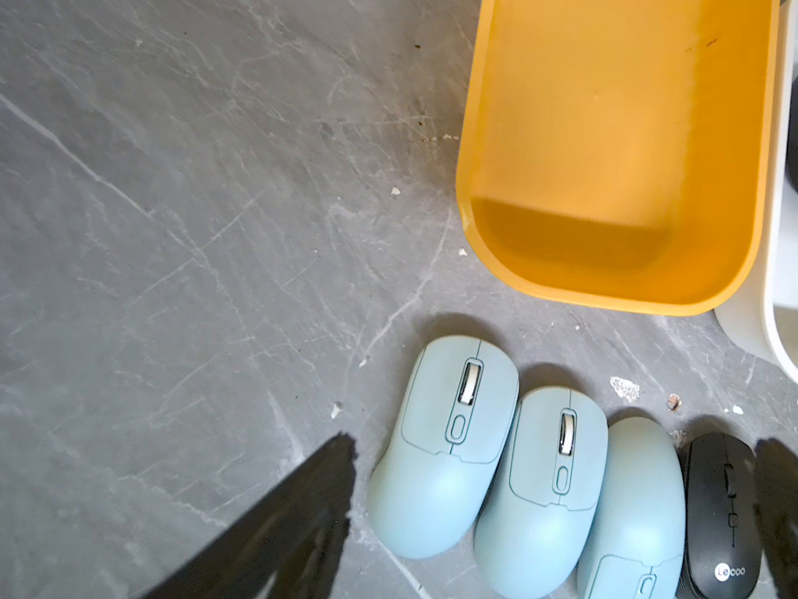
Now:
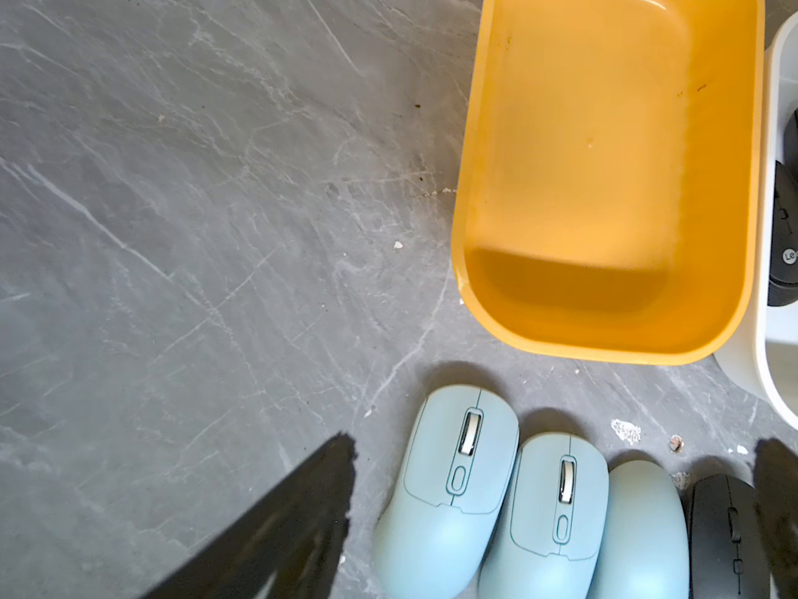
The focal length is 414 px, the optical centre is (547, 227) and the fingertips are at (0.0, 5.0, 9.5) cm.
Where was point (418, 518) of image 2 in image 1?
[415, 465]
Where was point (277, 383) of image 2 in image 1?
[266, 329]
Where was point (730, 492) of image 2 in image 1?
[726, 450]
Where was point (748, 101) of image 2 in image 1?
[761, 56]
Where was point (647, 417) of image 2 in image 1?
[646, 376]
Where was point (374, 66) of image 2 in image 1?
[372, 1]
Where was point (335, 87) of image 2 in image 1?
[330, 21]
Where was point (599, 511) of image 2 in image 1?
[598, 464]
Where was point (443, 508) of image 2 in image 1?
[441, 456]
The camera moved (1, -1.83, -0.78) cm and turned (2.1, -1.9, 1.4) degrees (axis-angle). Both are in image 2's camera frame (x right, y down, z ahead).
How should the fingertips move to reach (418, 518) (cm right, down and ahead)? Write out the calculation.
Match in image 1: (415, 465)
Lens distortion: small, but non-square pixels can throw off triangulation
Depth ≈ 20.3 cm
Right of the camera ≈ -6.4 cm
Down from the camera ≈ 13.4 cm
From the fingertips = (right, down, depth) − fingertips = (-6.4, 13.4, 20.3) − (0.0, 5.0, 9.5) = (-6.4, 8.4, 10.8) cm
Between the fingers? no
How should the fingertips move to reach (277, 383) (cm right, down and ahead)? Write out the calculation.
Match in image 1: (266, 329)
Lens distortion: small, but non-square pixels can throw off triangulation
Depth ≈ 22.5 cm
Right of the camera ≈ -14.7 cm
Down from the camera ≈ 7.9 cm
From the fingertips = (right, down, depth) − fingertips = (-14.7, 7.9, 22.5) − (0.0, 5.0, 9.5) = (-14.7, 2.9, 13.0) cm
Between the fingers? no
